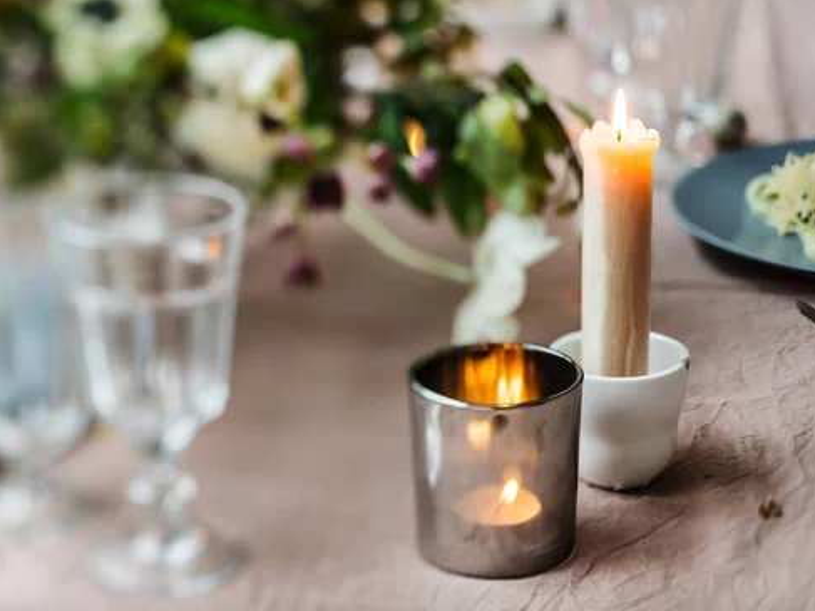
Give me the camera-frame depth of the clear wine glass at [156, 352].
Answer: The clear wine glass at [156, 352] sits about 730 millimetres away.
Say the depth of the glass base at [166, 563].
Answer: Somewhere near 767 millimetres.
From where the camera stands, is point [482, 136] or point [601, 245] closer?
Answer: Point [601, 245] is nearer.
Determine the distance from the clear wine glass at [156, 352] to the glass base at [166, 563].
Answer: About 96 millimetres, straight-line.
